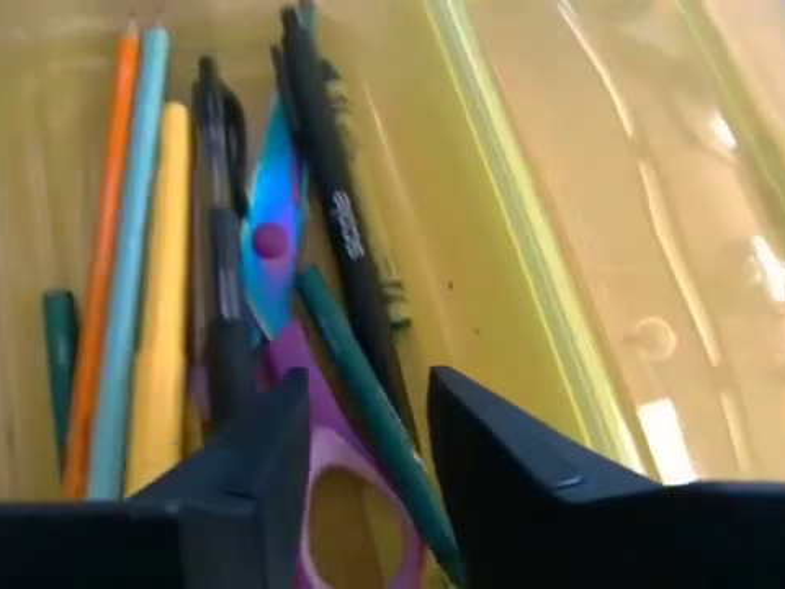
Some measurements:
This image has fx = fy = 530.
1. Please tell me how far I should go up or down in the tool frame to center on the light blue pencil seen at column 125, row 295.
1.0 cm up
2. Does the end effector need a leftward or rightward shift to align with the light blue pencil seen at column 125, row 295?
left
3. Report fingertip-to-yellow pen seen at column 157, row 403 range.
4.9 cm
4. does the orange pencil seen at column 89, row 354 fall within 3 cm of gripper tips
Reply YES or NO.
NO
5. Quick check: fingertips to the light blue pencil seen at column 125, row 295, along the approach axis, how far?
2.8 cm
